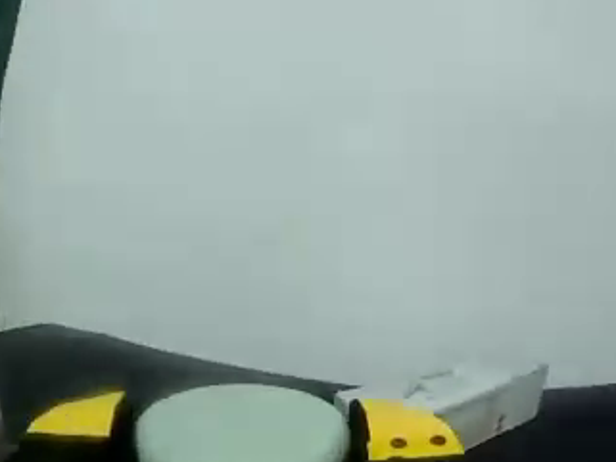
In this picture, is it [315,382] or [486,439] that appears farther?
[315,382]

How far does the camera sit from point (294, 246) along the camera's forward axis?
1.777 feet

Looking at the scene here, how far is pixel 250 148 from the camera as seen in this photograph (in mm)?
551

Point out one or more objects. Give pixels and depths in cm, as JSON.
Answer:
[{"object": "white box", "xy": [450, 395], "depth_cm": 33.1}, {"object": "round lid", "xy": [240, 461], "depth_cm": 7.4}]

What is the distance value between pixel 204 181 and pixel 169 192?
6.0 cm

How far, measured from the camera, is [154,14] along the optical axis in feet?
1.891

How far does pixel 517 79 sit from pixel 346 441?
54.0 cm

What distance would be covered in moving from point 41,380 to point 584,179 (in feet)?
2.467

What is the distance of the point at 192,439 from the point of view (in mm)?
80

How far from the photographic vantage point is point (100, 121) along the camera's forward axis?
60.3cm

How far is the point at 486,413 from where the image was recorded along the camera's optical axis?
33.9cm

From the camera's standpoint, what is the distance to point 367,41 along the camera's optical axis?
0.514 meters

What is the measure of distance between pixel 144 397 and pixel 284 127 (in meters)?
0.392

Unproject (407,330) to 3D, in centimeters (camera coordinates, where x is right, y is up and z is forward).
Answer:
(13.3, -13.0, 51.2)

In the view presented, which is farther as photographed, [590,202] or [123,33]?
[123,33]

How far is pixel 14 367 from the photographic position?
41.5cm

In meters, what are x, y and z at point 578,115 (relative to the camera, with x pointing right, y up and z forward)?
(0.383, 0.150, 0.456)

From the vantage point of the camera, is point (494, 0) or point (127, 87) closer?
point (494, 0)
